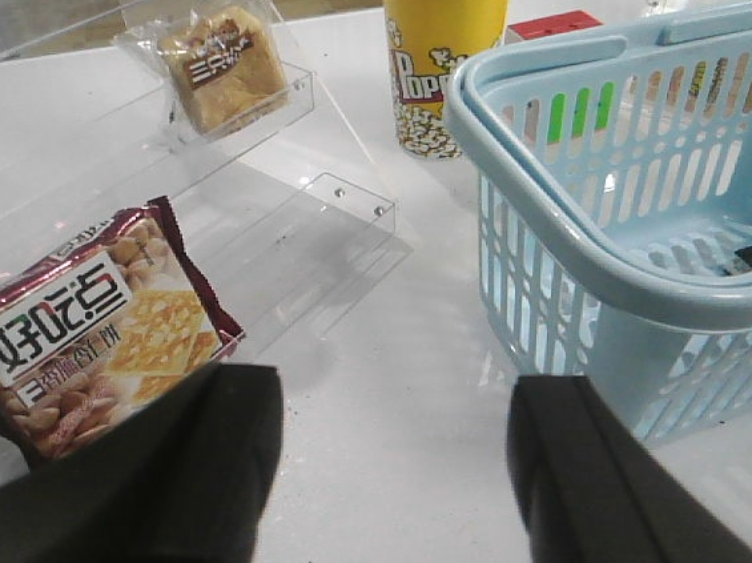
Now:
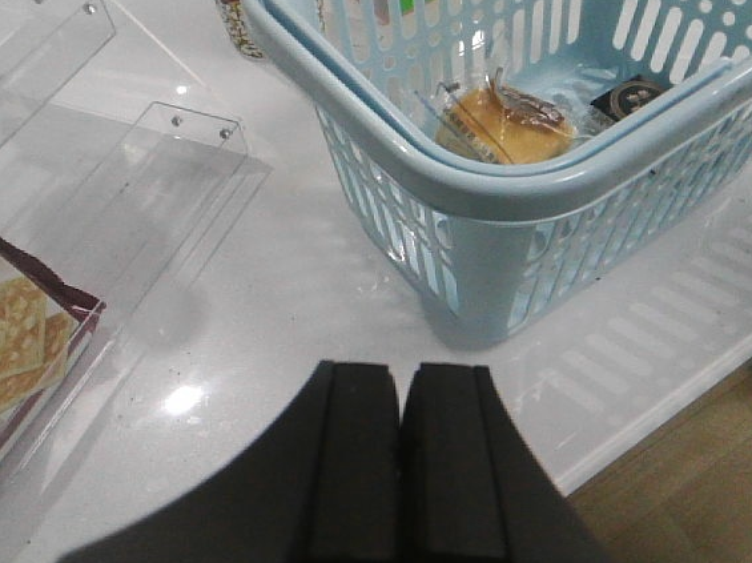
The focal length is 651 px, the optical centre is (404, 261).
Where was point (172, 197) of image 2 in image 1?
[320, 257]
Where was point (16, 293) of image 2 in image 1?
[183, 304]
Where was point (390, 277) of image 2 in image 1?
[505, 372]
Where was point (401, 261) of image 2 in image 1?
[524, 357]
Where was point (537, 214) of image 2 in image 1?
[693, 324]
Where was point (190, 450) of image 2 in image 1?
[291, 488]
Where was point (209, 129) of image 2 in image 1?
[366, 205]
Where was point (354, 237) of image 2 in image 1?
[479, 327]
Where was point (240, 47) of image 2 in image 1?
[404, 143]
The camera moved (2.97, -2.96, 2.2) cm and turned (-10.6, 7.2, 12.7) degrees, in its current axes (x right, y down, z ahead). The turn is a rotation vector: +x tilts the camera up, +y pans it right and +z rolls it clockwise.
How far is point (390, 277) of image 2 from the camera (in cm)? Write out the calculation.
In image 1: (505, 372)
Lens distortion: small
Without the rotation = (505, 372) rotated by (10.6, -7.2, -12.7) degrees = (430, 235)
Parallax in y = 235 - 277 = -42 px
Pixels from centre = 235 - 261 = -26 px
Depth = (focal length * move down - pixels from centre * move ahead) / parallax = (651 * (-2.96) - (-26) * 2.2) / (-42) = (-1926.96 - (-57.2)) / (-42) = -1869.76 / (-42) = 44.5 cm
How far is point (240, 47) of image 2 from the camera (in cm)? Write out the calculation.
In image 1: (404, 143)
Lens distortion: small
Without the rotation = (404, 143) rotated by (10.6, -7.2, -12.7) degrees = (278, 24)
Parallax in x = 278 - 240 = 38 px
Pixels from centre = 278 - 404 = -126 px
Depth = (focal length * move right - pixels from centre * move ahead) / parallax = (651 * 2.97 - (-126) * 2.2) / 38 = (1933.47 - (-277.2)) / 38 = 2210.67 / 38 = 58.2 cm
